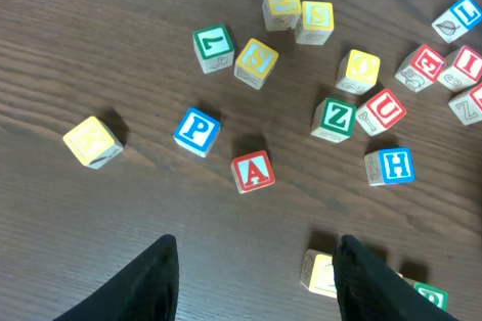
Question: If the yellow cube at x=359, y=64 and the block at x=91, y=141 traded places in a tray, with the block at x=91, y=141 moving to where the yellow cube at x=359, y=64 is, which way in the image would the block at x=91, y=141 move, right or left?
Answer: right

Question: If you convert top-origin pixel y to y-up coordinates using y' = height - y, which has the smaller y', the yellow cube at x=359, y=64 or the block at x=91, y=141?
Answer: the block

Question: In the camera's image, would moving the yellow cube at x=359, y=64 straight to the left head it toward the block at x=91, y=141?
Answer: yes

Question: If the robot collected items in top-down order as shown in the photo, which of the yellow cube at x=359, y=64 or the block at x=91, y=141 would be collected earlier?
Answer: the yellow cube

